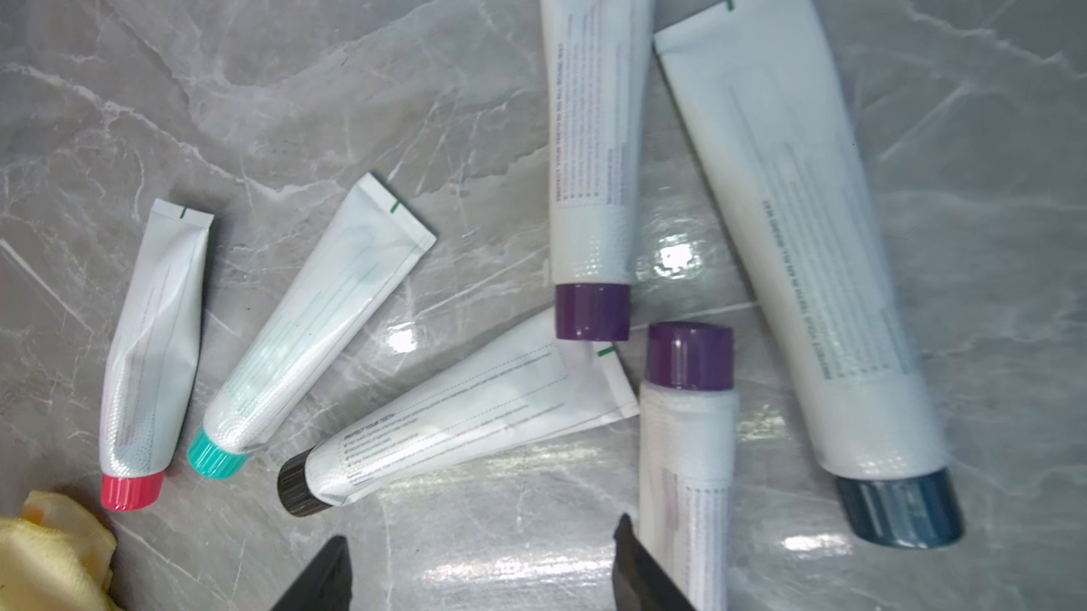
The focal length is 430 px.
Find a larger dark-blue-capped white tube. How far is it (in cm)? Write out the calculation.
Location: (815, 236)
Edge pixels: (728, 0), (893, 547)
Apparent size = sqrt((893 - 728)^2 + (547 - 0)^2) = 571 px
Actual size ≈ 17.1 cm
Depth = focal length * actual size / apparent size = 430 * 17.1 / 571 = 12.9 cm
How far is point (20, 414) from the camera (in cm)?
32.2
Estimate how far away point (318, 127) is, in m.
0.22
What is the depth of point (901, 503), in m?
0.12
